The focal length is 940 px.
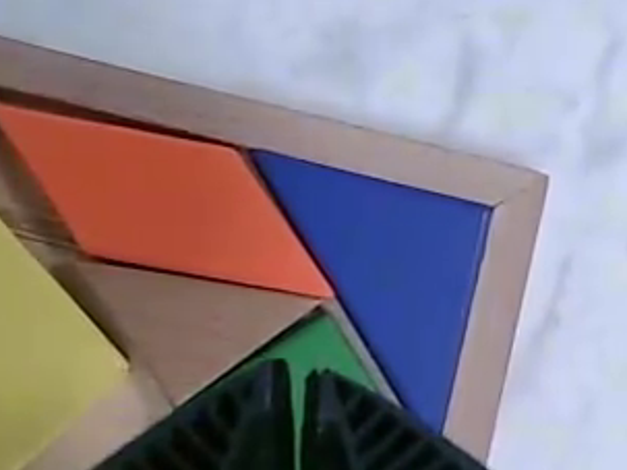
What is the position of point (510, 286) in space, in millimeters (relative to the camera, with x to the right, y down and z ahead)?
(39, 10, 185)

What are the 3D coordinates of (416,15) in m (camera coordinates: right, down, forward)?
(0.022, -0.046, 0.196)

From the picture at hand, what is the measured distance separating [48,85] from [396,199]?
7.3cm

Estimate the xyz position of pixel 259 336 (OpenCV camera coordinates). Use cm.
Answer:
(-1.1, 2.0, 18.4)

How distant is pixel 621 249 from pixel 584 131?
0.026m

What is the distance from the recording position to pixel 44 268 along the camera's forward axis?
180 mm

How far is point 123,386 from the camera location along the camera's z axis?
18.5 cm

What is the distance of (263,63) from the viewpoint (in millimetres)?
195

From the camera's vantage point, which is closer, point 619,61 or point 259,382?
point 259,382

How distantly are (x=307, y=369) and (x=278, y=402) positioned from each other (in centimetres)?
5.4

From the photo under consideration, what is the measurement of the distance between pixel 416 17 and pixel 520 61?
2.3 cm

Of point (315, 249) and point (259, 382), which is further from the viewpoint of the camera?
point (315, 249)

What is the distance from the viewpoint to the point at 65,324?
0.586 ft

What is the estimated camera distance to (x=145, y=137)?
185mm

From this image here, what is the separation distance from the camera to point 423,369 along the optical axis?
0.184 m

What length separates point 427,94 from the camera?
19.5 centimetres

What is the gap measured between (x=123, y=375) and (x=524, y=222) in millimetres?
84

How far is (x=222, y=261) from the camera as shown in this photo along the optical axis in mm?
184

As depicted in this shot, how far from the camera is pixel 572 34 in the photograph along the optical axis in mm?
196

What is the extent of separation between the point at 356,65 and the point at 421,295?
0.163 feet

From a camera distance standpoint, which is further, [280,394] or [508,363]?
[508,363]
